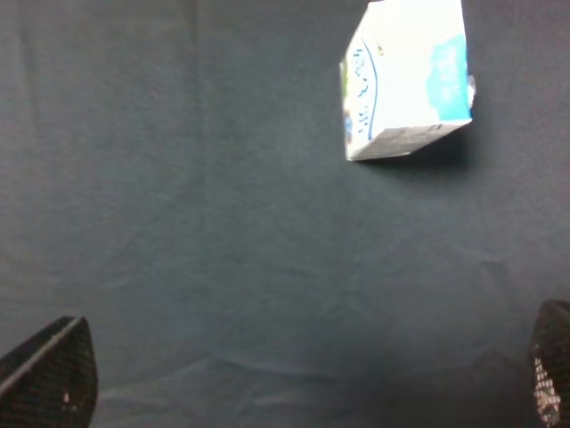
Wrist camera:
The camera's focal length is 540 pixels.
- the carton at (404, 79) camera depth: 25.7 cm
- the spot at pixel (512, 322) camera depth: 35.6 cm
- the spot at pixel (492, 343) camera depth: 35.6 cm
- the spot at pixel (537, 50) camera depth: 36.4 cm
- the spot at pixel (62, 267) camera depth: 35.3 cm
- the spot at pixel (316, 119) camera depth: 36.0 cm
